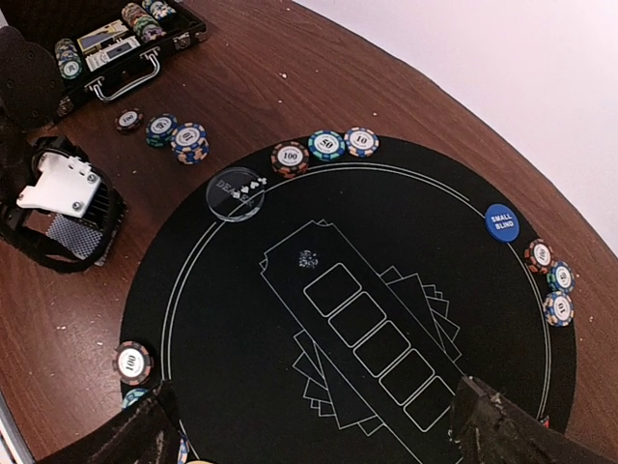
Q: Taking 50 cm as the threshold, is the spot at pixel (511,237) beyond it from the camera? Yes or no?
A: no
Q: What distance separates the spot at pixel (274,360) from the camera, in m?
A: roughly 0.265 m
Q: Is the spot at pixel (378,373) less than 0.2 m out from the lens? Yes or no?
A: no
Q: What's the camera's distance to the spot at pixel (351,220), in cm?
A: roughly 32.8 cm
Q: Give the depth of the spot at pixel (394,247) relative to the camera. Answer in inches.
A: roughly 12.6 in
